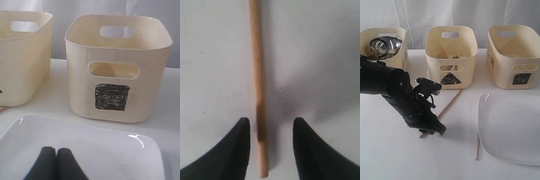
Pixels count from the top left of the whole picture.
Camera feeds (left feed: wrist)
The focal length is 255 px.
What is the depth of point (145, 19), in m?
0.57
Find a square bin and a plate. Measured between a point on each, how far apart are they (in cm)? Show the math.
Square bin: at (150, 86), depth ≈ 39.9 cm
Plate: at (98, 164), depth ≈ 36.4 cm
Gap across the image ≈ 14.1 cm
Depth gap = 39.9 − 36.4 = 3.5 cm
Distance = √(gap across the image² + depth gap²) = √(14.1² + 3.5²) = 14.5 cm
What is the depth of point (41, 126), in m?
0.45
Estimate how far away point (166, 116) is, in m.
0.47
